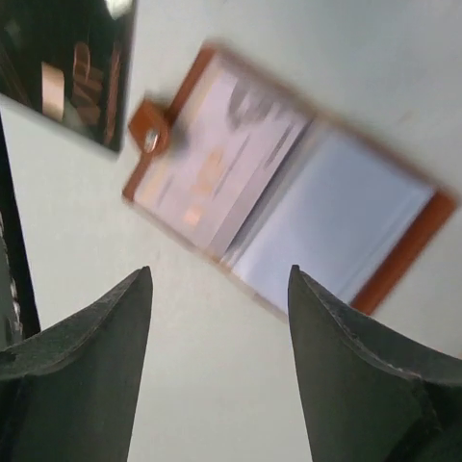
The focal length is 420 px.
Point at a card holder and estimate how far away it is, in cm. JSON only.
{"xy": [277, 192], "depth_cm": 22.3}
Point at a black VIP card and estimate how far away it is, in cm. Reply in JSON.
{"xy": [59, 38], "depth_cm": 25.9}
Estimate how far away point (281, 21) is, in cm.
22.1
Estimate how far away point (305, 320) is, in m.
0.121
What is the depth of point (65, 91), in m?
0.262
